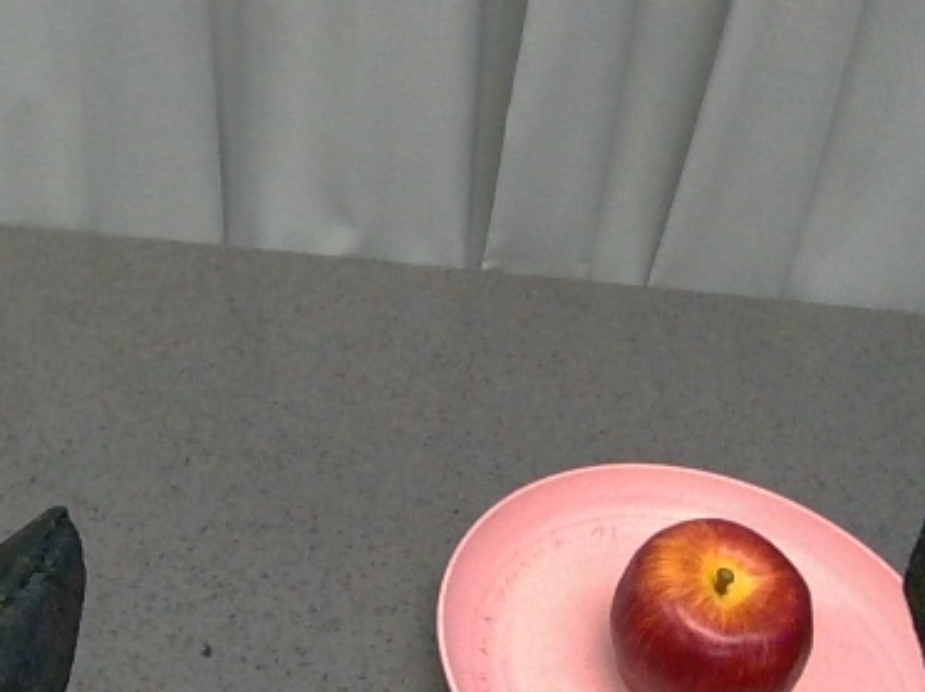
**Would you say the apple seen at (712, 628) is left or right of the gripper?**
right

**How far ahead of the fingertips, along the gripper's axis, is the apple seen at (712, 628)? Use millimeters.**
198

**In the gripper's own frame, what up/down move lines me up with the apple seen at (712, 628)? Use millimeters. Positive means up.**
-210

